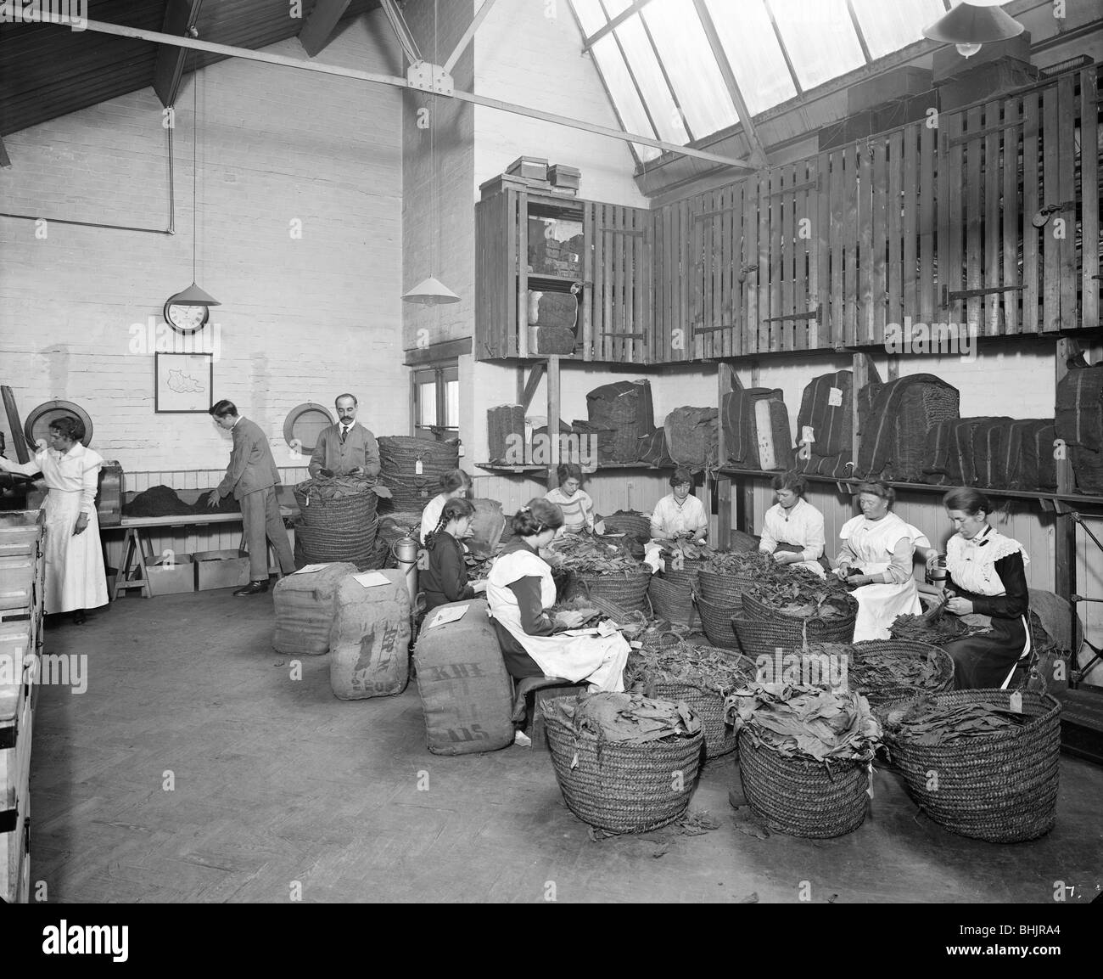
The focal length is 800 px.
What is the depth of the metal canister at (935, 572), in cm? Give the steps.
Edge pixels: (936, 554), (936, 587)
Actual span: about 22.1 cm
Span in the image = 587 - 554 = 33 px
Depth = focal length * actual span / span in the image = 800 * 22.1 / 33 = 535.8 cm
